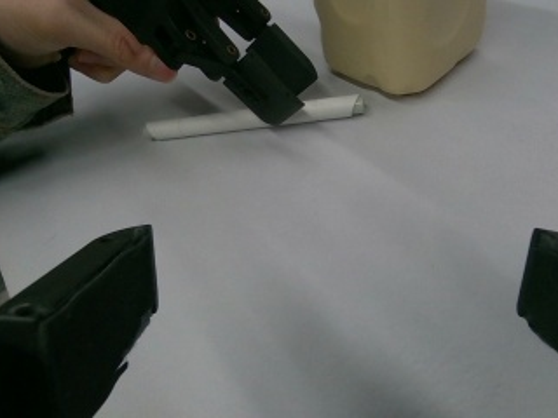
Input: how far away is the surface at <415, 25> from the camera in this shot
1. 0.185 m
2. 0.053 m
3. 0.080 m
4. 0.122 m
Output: 1
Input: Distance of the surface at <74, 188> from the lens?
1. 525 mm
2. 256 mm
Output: 2
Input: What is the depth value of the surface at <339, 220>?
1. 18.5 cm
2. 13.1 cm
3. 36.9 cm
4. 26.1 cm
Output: 1
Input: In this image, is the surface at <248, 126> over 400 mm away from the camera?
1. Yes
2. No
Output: 2
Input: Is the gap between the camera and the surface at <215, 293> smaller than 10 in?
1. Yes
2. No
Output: 1
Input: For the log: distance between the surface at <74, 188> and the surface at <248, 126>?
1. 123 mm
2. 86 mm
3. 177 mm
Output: 1
